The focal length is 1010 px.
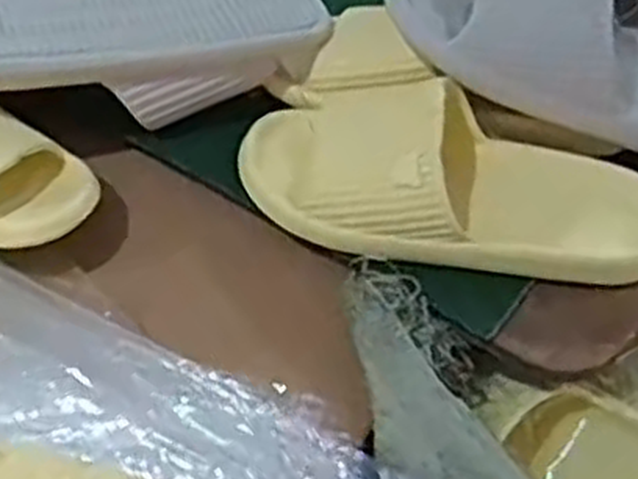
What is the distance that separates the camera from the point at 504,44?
0.613m

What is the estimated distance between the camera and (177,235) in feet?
2.107

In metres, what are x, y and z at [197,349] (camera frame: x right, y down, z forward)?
(-0.070, 0.064, 0.582)

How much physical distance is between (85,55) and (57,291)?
0.510 feet

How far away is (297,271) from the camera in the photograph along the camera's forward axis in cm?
61.9

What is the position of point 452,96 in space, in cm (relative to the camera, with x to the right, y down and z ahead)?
(8.3, -8.8, 62.5)

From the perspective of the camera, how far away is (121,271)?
621mm

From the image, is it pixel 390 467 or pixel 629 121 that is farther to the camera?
pixel 629 121

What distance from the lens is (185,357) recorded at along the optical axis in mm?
572

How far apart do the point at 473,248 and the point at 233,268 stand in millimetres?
148

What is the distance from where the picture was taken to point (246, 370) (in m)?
0.571

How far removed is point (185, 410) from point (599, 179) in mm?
292

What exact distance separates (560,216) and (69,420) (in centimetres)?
31.4

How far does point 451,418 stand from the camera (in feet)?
1.815

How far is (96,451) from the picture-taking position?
1.706ft

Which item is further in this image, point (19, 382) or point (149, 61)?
point (149, 61)

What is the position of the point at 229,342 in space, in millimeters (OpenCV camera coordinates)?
(-53, 60, 586)

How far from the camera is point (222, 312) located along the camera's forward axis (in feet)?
1.977

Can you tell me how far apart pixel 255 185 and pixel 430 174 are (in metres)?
0.116

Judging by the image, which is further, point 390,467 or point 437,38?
point 437,38

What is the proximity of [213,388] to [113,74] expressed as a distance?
226 mm
